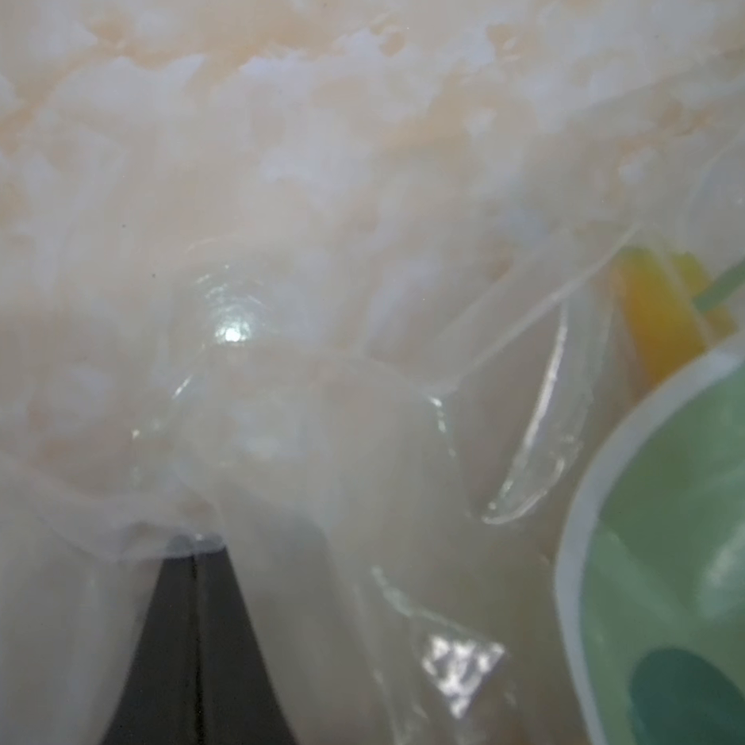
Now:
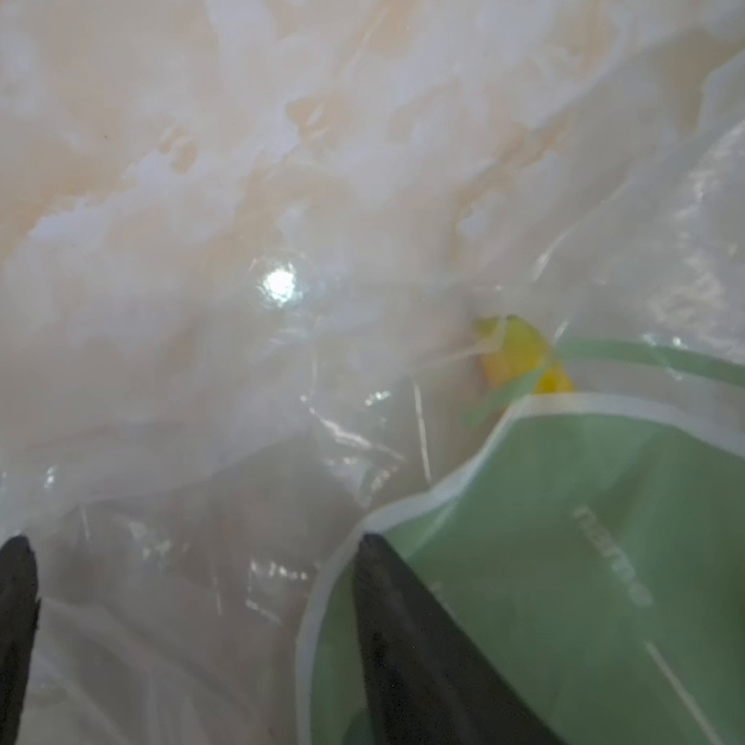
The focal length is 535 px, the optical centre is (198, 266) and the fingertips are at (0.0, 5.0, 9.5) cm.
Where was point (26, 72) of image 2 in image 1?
out of view
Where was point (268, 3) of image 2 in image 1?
out of view
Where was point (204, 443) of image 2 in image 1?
[372, 303]
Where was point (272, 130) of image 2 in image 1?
[472, 43]
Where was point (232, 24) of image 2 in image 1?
out of view
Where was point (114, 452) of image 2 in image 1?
[287, 289]
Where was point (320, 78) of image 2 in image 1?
[519, 13]
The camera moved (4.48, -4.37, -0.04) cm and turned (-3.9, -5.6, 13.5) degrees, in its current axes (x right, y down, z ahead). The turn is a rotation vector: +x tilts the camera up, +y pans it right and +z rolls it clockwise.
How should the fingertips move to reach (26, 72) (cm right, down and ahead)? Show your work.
Match in image 1: out of view, so can't triangulate
Depth by eye ≈ 11.6 cm
Right of the camera ≈ -3.7 cm
Down from the camera ≈ -3.9 cm
Offset = (right, down, depth) - fingertips = (-3.7, -3.9, 11.6) - (0.0, 5.0, 9.5) = (-3.7, -8.9, 2.1) cm
Between the fingers? no
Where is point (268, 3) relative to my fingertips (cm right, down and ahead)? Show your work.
Match in image 1: out of view, so can't triangulate
Depth by eye ≈ 11.6 cm
Right of the camera ≈ 1.5 cm
Down from the camera ≈ -5.3 cm
Offset = (right, down, depth) - fingertips = (1.5, -5.3, 11.6) - (0.0, 5.0, 9.5) = (1.5, -10.3, 2.1) cm
Between the fingers? no
